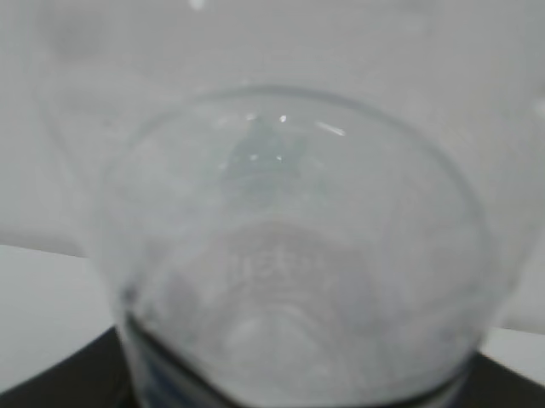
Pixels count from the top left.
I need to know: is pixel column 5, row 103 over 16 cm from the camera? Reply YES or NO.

YES

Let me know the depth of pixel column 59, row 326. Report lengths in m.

0.307 m

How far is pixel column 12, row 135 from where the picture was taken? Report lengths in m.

0.340 m

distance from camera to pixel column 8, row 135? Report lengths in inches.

13.4 in

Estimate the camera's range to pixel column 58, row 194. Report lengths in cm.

36.0 cm

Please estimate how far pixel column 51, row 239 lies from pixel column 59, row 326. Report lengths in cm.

10.7 cm

